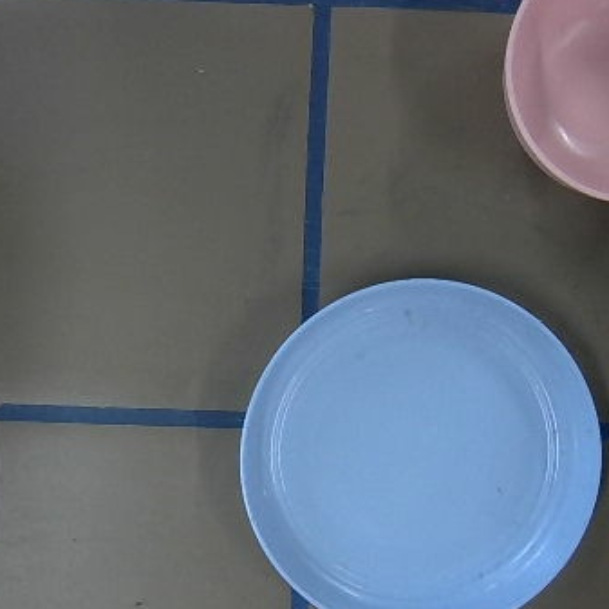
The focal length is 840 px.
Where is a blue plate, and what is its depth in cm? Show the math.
Location: (423, 445)
Opposite edges: (241, 459), (600, 459)
Apparent span = 600 - 241 = 359 px
True span: about 20.3 cm
Depth = focal length * true span / apparent span = 840 * 20.3 / 359 = 47.5 cm
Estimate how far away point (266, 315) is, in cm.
48.1
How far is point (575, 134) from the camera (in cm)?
47.0
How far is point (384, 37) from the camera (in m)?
0.473
